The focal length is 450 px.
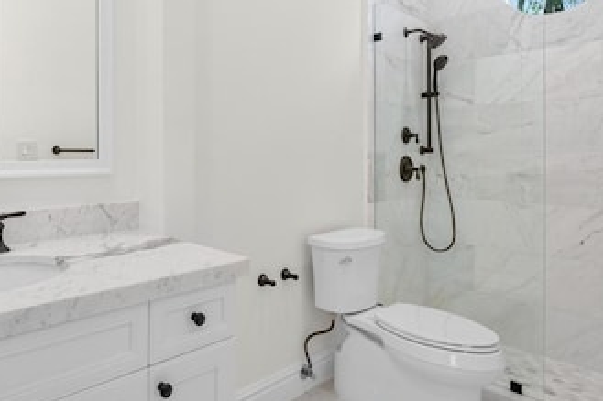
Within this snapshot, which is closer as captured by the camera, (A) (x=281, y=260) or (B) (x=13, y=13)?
(B) (x=13, y=13)

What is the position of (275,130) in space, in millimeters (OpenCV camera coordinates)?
(-135, -316, 1997)

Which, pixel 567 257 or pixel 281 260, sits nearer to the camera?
pixel 281 260

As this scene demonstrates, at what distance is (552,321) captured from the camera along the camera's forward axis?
2.80m

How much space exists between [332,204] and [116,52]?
1315 millimetres

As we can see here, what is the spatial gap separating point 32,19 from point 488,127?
2.45m

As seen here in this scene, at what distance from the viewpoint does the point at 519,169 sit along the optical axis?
9.10 feet

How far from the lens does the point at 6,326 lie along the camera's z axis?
692 millimetres

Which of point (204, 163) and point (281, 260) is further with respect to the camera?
point (281, 260)

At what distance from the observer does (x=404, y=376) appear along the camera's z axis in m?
2.07

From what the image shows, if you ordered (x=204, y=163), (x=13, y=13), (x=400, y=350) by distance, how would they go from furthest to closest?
1. (x=400, y=350)
2. (x=204, y=163)
3. (x=13, y=13)

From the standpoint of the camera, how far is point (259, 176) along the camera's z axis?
1.93m

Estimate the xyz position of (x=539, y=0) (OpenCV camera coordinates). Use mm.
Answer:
(1309, -1170, 2888)

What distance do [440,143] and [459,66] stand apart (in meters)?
0.46

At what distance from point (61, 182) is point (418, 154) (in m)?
2.12

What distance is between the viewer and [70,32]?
1.31m

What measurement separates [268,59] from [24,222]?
1214 mm

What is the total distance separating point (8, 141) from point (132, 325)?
0.74m

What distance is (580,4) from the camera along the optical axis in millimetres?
2636

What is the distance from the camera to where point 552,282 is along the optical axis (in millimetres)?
2797

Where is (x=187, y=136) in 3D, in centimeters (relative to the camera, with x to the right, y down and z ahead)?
(-41, -23, 151)

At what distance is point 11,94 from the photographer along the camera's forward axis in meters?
1.20

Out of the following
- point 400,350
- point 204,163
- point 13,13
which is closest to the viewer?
point 13,13
